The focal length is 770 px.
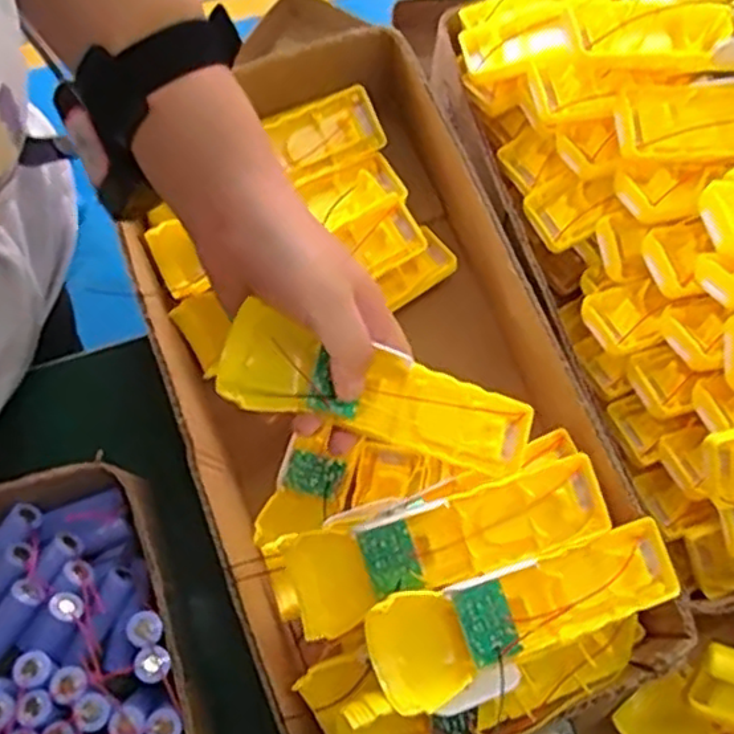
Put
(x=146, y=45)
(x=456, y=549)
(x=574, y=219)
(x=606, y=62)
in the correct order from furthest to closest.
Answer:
(x=574, y=219) > (x=606, y=62) > (x=456, y=549) > (x=146, y=45)

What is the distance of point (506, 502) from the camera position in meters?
0.392

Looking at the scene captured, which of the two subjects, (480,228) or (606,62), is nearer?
(606,62)

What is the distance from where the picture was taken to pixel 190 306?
492mm

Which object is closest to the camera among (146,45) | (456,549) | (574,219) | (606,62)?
(146,45)

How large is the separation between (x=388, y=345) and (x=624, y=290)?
6.92 inches

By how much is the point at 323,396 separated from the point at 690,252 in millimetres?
237

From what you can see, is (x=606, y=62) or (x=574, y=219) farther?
(x=574, y=219)

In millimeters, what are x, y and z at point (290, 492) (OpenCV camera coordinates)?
(-47, 77, 474)

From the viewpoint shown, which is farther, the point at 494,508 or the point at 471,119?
the point at 471,119

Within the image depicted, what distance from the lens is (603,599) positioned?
0.387 meters

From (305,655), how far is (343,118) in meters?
0.345

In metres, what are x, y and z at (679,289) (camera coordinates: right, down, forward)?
(0.173, -0.043, 0.427)

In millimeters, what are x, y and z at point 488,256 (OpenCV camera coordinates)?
(77, -70, 490)

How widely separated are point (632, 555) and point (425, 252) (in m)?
0.229

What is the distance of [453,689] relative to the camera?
1.144 feet

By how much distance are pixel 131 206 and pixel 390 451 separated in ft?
0.708

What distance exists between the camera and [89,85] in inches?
13.97

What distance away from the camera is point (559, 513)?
0.391 meters

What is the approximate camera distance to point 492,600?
0.358m

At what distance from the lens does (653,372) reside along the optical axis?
451 millimetres

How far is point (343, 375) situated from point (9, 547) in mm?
232

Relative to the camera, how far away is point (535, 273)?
0.470 m
